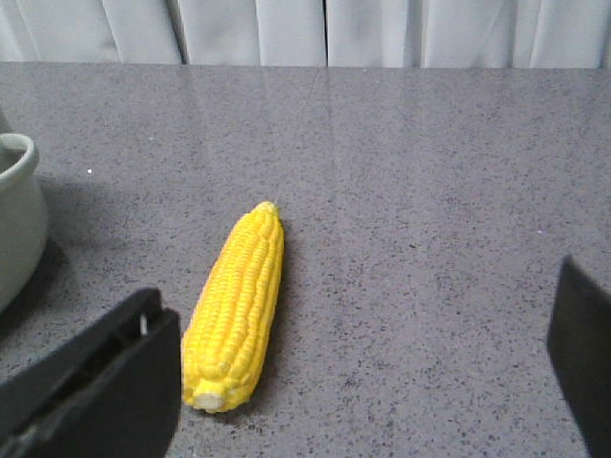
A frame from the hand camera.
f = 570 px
(1) What lateral correction lines the TCP up with the corn at (226, 337) (cm)? Tell me briefly.
Solution: Something like 8 centimetres left.
(2) How far should the fingers shift up or down, in the wrist frame, to be in line with the corn at (226, 337) (cm)? Tell me briefly.
Solution: Jog 13 centimetres down.
(3) Determine if the end effector, advanced 10 centimetres along its pointing direction, would still be short of the corn at (226, 337).
Solution: yes
